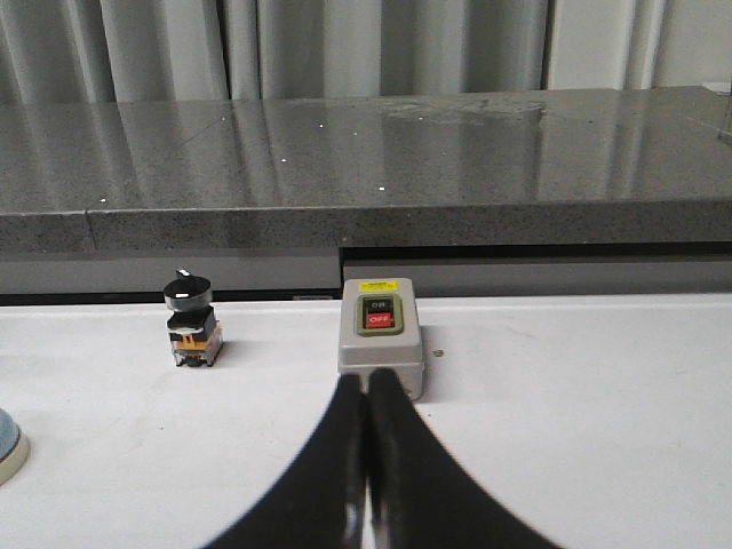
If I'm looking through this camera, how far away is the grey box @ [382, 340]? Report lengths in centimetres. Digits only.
38.4
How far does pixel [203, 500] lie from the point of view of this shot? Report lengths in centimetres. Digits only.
32.9
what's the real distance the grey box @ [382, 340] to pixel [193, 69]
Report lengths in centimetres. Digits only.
83.9
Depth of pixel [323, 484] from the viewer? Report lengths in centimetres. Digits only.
7.4
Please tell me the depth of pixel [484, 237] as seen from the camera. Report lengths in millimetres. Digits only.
495
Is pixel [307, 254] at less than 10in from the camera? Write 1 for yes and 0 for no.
0
